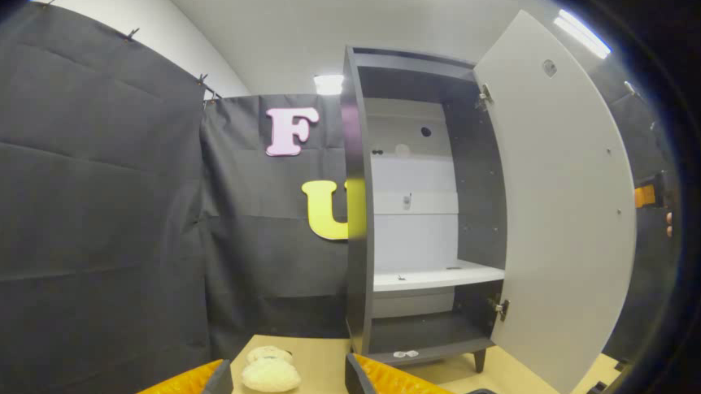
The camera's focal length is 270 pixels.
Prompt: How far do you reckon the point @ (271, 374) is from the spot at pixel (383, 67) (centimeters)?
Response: 87.3 centimeters

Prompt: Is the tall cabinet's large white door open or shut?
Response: Open

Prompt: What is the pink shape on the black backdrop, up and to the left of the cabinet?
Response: A letter F

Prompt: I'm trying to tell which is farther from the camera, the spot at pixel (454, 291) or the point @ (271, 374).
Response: the spot at pixel (454, 291)

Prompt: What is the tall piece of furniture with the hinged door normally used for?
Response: It is used for storing things.

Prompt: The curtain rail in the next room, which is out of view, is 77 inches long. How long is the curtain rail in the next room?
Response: 77 inches

